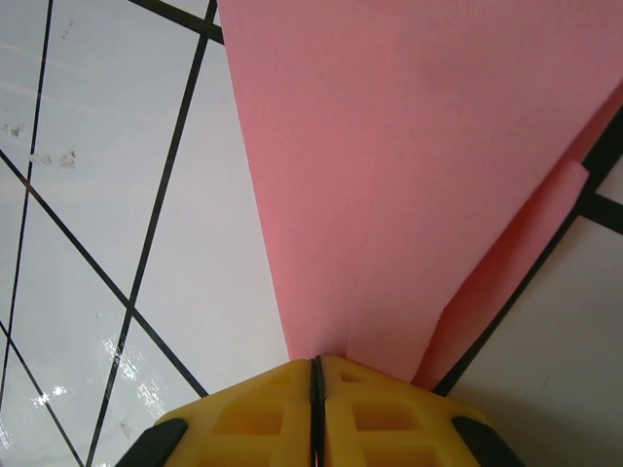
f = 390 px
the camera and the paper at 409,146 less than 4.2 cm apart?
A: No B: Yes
A
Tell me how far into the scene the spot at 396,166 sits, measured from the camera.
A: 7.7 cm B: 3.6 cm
A
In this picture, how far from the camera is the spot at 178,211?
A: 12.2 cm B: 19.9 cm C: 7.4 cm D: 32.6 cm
A
